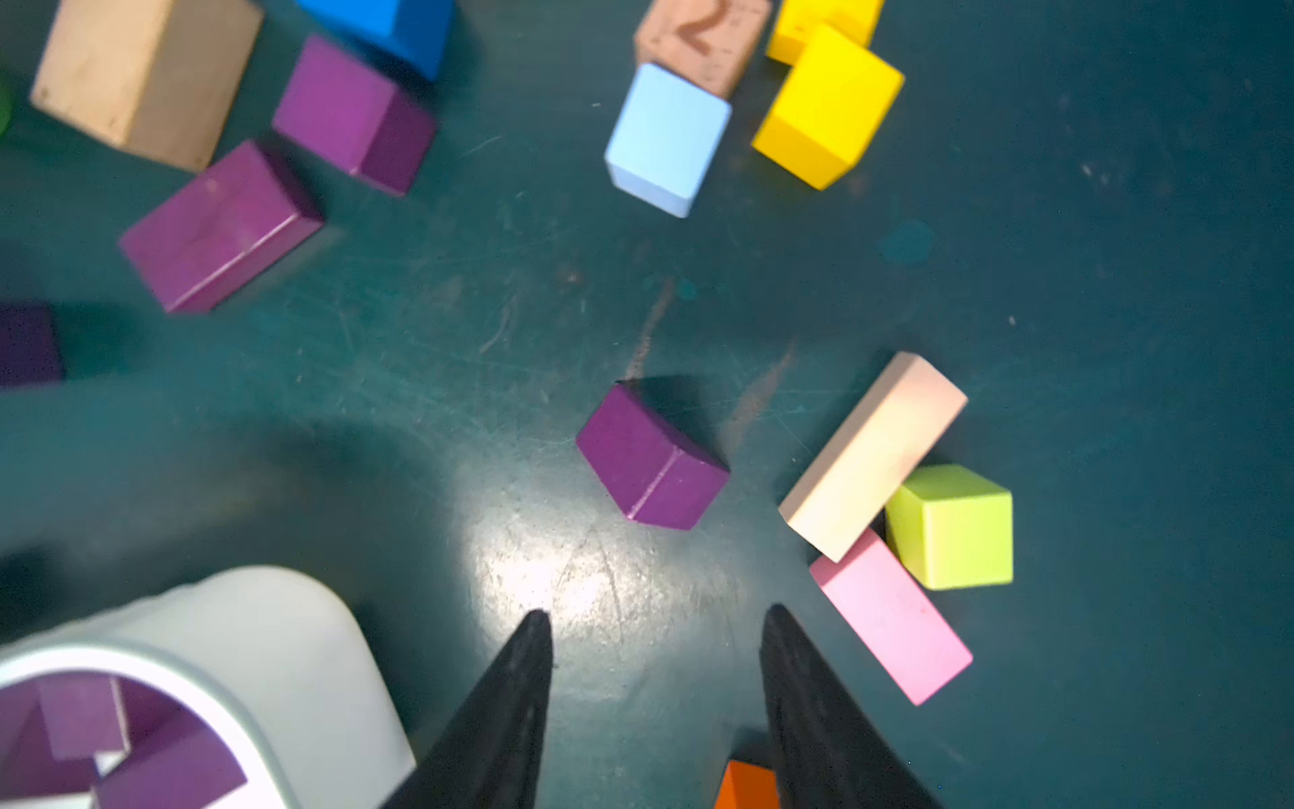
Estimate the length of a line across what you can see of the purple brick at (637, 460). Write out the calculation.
Physical size: about 5.4 cm
Opposite edges: (589, 420), (701, 514)
Size in the image = sqrt((701 - 589)^2 + (514 - 420)^2) = 146 px
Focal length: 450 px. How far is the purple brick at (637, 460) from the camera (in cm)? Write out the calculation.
Distance = focal length * physical size / size in the image = 450 * 5.4 / 146 = 16.6 cm
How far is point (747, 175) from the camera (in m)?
0.168
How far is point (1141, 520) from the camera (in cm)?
18.3
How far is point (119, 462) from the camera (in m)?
0.180
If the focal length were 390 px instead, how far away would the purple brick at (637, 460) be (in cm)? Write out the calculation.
Distance = focal length * physical size / size in the image = 390 * 5.4 / 146 = 14.4 cm
